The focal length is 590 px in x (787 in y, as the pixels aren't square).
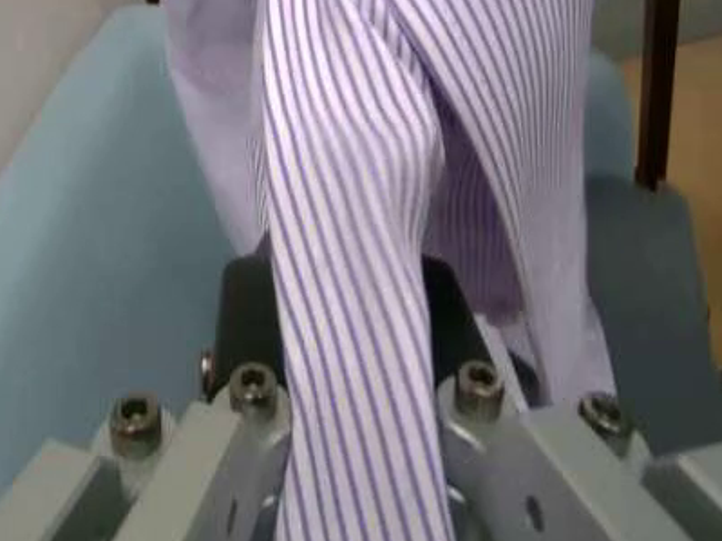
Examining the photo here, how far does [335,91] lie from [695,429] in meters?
0.660

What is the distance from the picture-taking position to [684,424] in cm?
67.1

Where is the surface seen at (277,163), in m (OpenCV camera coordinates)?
(-0.017, -0.016, 0.117)

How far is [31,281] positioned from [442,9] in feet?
1.863

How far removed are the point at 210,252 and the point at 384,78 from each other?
2.584 ft

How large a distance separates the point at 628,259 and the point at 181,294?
58.0cm

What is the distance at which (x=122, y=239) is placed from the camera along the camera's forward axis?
0.692 metres

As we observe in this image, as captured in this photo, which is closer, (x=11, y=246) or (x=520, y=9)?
(x=520, y=9)

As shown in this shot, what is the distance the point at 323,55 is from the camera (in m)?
0.125

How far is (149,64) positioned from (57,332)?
327 mm

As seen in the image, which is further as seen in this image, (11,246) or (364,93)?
(11,246)

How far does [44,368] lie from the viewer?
563mm

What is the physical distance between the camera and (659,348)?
2.374ft

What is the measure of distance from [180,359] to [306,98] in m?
0.705

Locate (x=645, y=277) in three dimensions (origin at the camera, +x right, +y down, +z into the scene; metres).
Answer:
(0.339, 0.006, 0.776)

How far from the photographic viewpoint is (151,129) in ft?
2.503

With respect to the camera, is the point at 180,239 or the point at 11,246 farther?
the point at 180,239

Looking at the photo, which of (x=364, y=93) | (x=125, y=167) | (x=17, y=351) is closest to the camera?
(x=364, y=93)

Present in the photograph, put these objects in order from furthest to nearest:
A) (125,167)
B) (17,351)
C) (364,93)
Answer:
(125,167) → (17,351) → (364,93)

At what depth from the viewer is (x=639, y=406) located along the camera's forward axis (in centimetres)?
68.4

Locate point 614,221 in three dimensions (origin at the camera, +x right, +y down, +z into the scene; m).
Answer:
(0.324, -0.048, 0.826)

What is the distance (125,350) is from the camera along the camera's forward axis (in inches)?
26.63

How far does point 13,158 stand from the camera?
642mm
